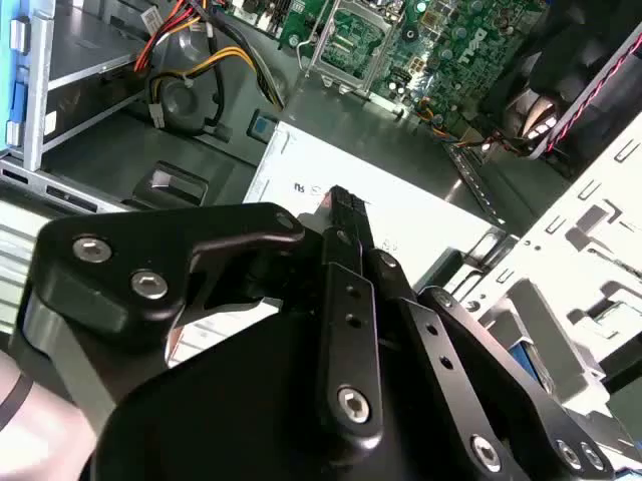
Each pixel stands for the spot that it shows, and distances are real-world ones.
Give me the direct distance from pixel (605, 30) to pixel (382, 362). Tell me briefly.
~21.2 centimeters
Say the depth of pixel (605, 30). Tell me briefly.
Depth: 19.5 centimeters.
Judging by depth only, is pixel (478, 254) nearer to the viewer than pixel (198, 33)?
Yep.
How far are pixel (390, 425) and pixel (478, 254) from each other? Tell me briefly.
Just about 17.6 centimeters.
What depth would a depth sensor at the camera report for pixel (390, 425)? Tell me briefly.
Maybe 7.2 centimeters.
Could you check which is nearer to the camera, pixel (401, 248) or pixel (231, 239)? Tell me briefly.
Pixel (231, 239) is the nearer one.
Please tell me the depth of pixel (382, 362) as seen from the camera. Tell me briefly.
Maybe 8.8 centimeters.
